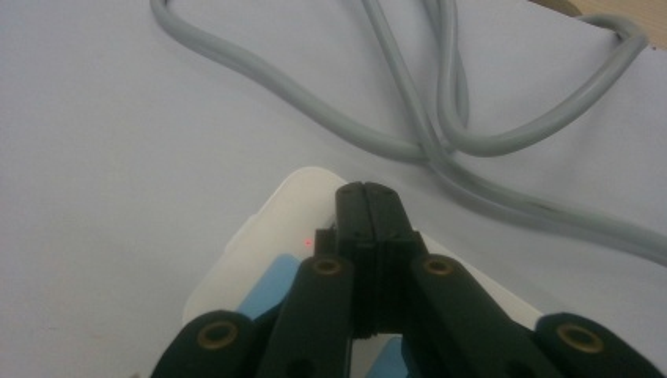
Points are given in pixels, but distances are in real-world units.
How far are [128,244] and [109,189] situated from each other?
0.089 feet

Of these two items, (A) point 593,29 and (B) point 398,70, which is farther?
(A) point 593,29

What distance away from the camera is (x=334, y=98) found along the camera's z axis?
6.38 inches

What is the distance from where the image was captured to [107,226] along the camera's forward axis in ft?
0.47

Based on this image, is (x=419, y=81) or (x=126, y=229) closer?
(x=126, y=229)

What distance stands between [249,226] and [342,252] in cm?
4.6

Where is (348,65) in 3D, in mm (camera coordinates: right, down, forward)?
(8, -61, 168)

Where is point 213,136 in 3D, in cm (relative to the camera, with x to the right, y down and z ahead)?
(-5.5, -2.4, 15.6)

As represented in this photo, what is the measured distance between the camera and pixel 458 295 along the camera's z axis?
0.06 metres

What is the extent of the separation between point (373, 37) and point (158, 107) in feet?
0.36

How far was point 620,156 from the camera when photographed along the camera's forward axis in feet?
0.51

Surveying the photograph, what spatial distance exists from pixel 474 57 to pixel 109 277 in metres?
0.19

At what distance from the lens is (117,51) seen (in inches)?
6.75

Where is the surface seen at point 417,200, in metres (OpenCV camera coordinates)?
(0.036, 0.005, 0.147)

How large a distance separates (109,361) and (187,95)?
11.6 centimetres

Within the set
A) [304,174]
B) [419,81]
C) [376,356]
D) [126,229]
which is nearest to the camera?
[376,356]

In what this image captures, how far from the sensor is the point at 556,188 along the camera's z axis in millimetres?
149

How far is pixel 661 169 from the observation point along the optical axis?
0.499 feet

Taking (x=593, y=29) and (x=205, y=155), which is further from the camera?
(x=593, y=29)

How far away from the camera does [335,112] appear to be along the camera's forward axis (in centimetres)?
15.7

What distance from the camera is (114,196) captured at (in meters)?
0.15

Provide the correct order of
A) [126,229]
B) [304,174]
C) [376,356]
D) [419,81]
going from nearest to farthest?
[376,356] < [304,174] < [126,229] < [419,81]

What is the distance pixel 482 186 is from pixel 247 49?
128 millimetres
